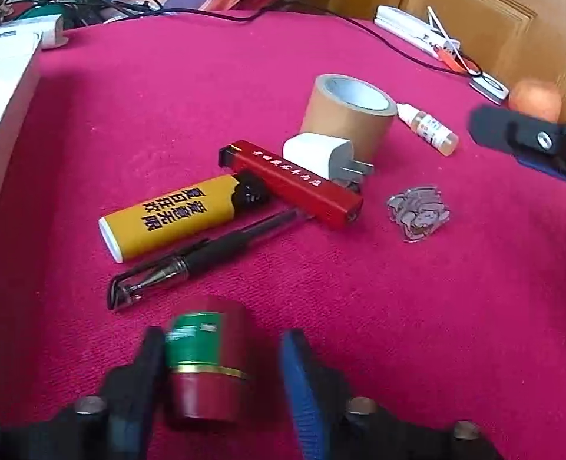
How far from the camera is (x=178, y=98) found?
237 millimetres

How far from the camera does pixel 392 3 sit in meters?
0.594

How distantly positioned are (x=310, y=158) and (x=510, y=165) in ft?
0.871

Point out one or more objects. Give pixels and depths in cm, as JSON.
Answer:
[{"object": "yellow lighter", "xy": [169, 216], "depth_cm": 14.7}, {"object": "white plug", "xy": [322, 154], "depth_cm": 17.6}, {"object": "black pen", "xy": [204, 251], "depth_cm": 14.5}, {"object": "green label", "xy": [207, 356], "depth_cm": 9.3}, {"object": "tape roll", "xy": [346, 119], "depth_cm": 18.8}, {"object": "red stick", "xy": [293, 181], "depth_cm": 17.3}]

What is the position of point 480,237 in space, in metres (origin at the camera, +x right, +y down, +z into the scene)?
(0.135, 0.003, 0.219)

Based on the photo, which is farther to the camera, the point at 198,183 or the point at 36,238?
the point at 198,183

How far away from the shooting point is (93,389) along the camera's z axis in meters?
0.101

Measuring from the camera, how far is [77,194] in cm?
15.6

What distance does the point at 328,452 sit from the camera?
0.202ft

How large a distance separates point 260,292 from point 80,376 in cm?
7.8

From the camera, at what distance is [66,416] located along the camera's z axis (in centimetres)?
5.9

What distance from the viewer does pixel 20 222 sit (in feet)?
0.443

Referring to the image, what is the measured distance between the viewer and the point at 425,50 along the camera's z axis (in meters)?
0.531

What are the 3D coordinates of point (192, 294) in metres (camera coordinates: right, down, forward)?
(-0.035, 0.025, 0.139)

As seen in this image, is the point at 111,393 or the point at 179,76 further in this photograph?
the point at 179,76

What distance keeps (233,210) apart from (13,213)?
0.353 feet

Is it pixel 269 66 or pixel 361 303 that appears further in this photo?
pixel 269 66

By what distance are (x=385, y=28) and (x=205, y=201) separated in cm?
58.9
